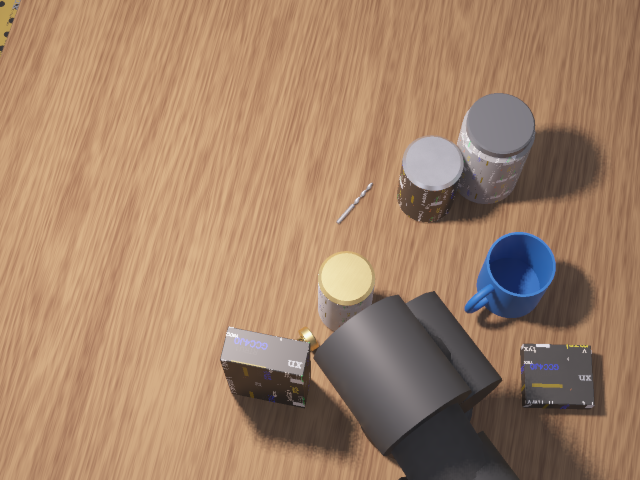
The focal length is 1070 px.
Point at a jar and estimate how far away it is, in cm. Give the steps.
Pixel: (494, 147)
Opposite edges: (458, 137), (525, 159)
Size in pixels = sqrt((525 - 458)^2 + (159 - 137)^2) = 71 px
True size: about 8.5 cm
Distance from the camera = focal length * true size / size in pixels = 1070 * 8.5 / 71 = 128.1 cm
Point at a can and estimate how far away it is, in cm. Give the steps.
Pixel: (429, 178)
Opposite edges: (400, 171), (457, 185)
Size in pixels = sqrt((457 - 400)^2 + (185 - 171)^2) = 59 px
True size: about 7.1 cm
Distance from the camera = focal length * true size / size in pixels = 1070 * 7.1 / 59 = 128.8 cm
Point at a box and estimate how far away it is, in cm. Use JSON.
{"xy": [267, 367], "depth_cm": 115.0}
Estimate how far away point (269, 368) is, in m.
1.15
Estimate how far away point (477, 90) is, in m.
1.46
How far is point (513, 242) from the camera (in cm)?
131.3
